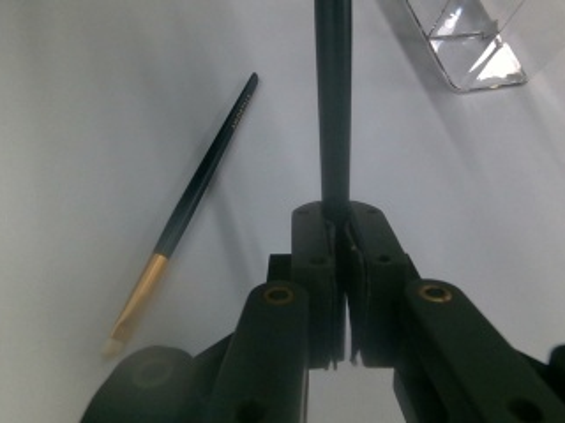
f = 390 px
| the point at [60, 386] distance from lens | 143 millimetres |
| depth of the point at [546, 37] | 194 millimetres |
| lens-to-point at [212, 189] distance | 181 millimetres |
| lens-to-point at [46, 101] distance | 190 millimetres |
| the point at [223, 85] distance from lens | 206 millimetres |
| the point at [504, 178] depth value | 203 millimetres |
